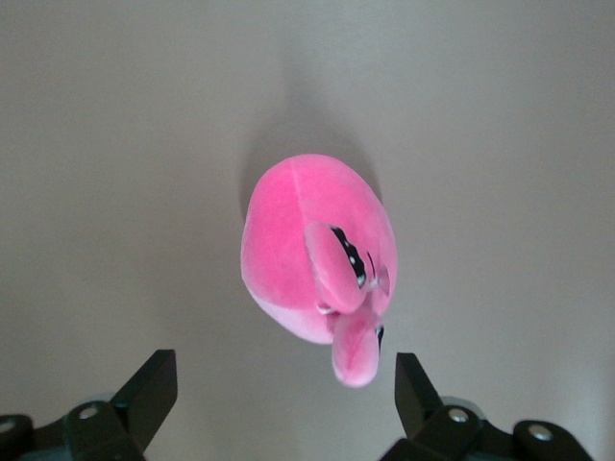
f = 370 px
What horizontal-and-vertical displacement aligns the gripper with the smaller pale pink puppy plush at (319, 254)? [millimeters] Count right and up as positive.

[16, 44]

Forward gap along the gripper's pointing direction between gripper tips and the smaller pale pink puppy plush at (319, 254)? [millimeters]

74

